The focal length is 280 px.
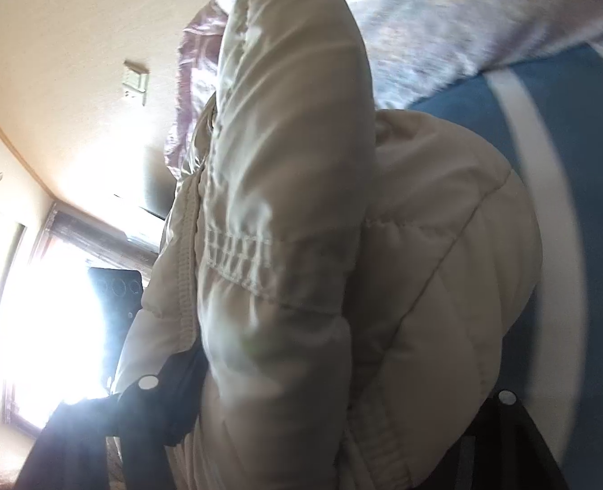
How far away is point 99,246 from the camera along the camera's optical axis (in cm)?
270.0

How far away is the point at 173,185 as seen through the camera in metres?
1.128

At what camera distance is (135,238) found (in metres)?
2.781

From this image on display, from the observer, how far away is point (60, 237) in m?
2.367

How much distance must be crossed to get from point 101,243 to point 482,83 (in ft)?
11.905

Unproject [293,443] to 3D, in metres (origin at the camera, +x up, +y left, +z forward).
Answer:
(-0.046, 0.001, 0.052)

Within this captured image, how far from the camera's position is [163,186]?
1.181 metres

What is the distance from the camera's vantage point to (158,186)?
46.89 inches

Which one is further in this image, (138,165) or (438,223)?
(138,165)

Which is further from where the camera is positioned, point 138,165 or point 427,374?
point 138,165

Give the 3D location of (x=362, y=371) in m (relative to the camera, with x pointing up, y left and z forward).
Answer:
(-0.035, -0.017, 0.070)

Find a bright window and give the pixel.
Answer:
(53, 318)

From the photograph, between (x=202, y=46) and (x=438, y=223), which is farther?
(x=202, y=46)

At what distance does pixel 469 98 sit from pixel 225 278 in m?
0.238

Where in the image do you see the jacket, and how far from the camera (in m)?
(318, 246), 0.057 m

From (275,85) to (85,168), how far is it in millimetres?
1816

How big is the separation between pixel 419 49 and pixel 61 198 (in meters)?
3.495

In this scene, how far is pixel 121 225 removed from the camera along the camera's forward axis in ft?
8.275

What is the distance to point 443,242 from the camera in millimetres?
68
